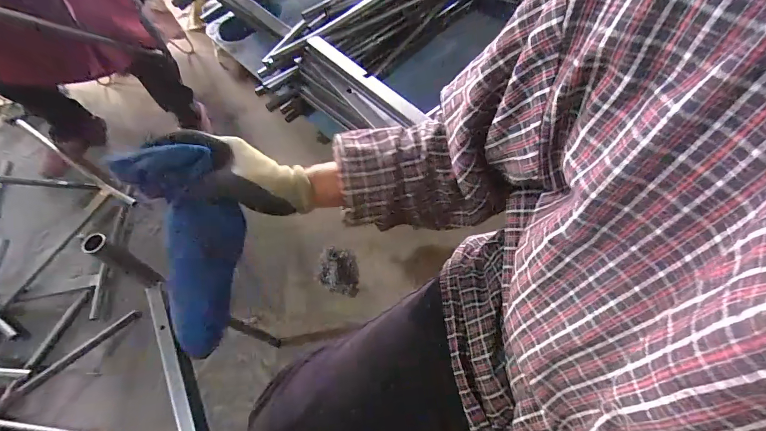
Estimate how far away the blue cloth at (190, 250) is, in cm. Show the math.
Opposite edges: (131, 151), (212, 352)
Actual size ≈ 23.1 cm
Size in pixels = √((212 − 131)² + (352 − 151)²) = 217 px
Focal length ≈ 370 px
Depth = focal length × actual size ÷ size in pixels = 370 × 23.1 ÷ 217 = 39.4 cm
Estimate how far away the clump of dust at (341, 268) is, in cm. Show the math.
Opposite edges: (339, 247), (339, 294)
Actual size ≈ 11.0 cm
Size in pixels = 294 − 247 = 47 px
Depth = focal length × actual size ÷ size in pixels = 370 × 11.0 ÷ 47 = 86.6 cm
